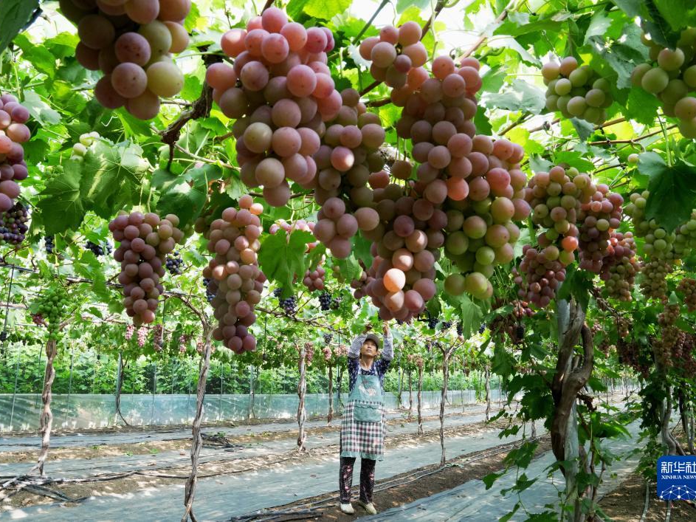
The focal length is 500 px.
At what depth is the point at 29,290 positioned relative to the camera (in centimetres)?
953

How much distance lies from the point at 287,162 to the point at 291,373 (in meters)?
30.7

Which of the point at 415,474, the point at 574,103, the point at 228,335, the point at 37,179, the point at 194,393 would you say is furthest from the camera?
the point at 194,393

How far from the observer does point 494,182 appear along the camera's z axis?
104 centimetres

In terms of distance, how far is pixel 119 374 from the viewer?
19299 millimetres

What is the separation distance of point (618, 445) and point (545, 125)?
694 inches

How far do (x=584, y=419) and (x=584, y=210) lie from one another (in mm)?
1871

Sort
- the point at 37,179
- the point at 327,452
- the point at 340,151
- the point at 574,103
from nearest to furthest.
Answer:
the point at 340,151
the point at 574,103
the point at 37,179
the point at 327,452

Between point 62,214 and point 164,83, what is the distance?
1810 mm

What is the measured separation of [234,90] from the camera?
2.75ft

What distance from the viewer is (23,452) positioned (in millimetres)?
12676

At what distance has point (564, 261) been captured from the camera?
204cm

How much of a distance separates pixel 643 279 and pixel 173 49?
3.64 m

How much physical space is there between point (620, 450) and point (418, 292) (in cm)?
1729

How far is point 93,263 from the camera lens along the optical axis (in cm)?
420

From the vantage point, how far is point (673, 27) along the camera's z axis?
41.9 inches

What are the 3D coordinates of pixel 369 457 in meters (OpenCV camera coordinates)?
(0.29, 2.66, 6.79)

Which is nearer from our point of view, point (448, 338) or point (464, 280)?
point (464, 280)

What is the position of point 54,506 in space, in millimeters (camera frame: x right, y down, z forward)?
(-4612, 3857, 7851)

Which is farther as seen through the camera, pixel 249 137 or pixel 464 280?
pixel 464 280

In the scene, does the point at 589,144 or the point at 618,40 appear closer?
the point at 618,40

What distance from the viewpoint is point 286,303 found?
275 inches

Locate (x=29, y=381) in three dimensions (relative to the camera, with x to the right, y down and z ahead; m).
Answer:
(-14.53, 5.50, 22.78)
